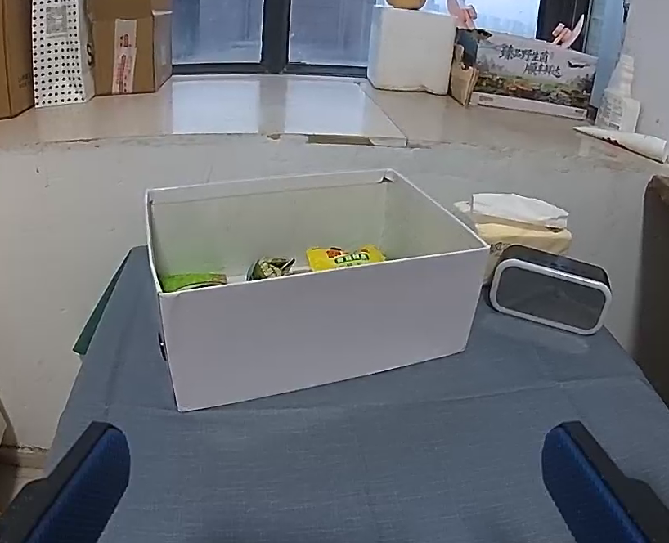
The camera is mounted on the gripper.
How far away from the viewer does the black speaker located at (550, 293) sit? Reply in plain English.
Answer:
In camera coordinates, the black speaker located at (550, 293) has a depth of 521 millimeters.
Let me know the depth of the point at (599, 534). Reply in plain English.
Answer:
The distance from the camera to the point at (599, 534) comes out to 77 millimeters.
I'd like to know which is nearer the camera: the blue tablecloth located at (349, 532) or the white box located at (316, 320). Reply in plain English.
Answer:
Of the blue tablecloth located at (349, 532) and the white box located at (316, 320), the one in front from the camera's view is the blue tablecloth.
Depth of the point at (341, 301) from the viewer? Reply in plain English.
Answer:
Looking through the camera, the point at (341, 301) is about 394 millimeters away.
How far into the scene is the point at (76, 536), counting from the camera? Reply in plain English.
Answer:
The distance between the lens and the point at (76, 536) is 79 millimeters.
Which has the lower depth value, the point at (537, 153) or the point at (484, 479)? Reply in plain English.
Answer:
Looking at the point at (537, 153) and the point at (484, 479), what sits nearer the lens is the point at (484, 479).
Estimate, in the real 3D scene, the distance from the black speaker located at (550, 293) to the white box located at (316, 320). Reply in plain English.
Answer:
The direct distance between the black speaker located at (550, 293) and the white box located at (316, 320) works out to 282 millimeters.
